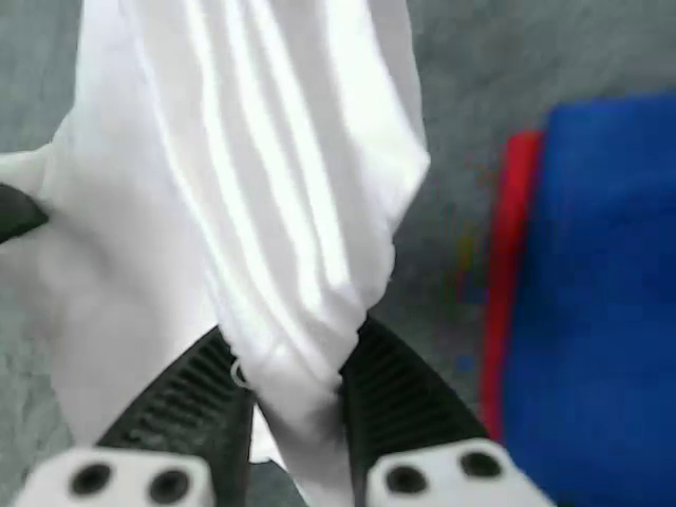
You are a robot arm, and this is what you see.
Point <527, 230> appears at a camera distance of 201 millimeters.
Point <29, 146> appears at a camera distance of 258 millimeters.
The white shirt at pixel <231, 180> appears at a camera distance of 80 millimeters.
Point <667, 75> appears at a camera distance of 215 millimeters.
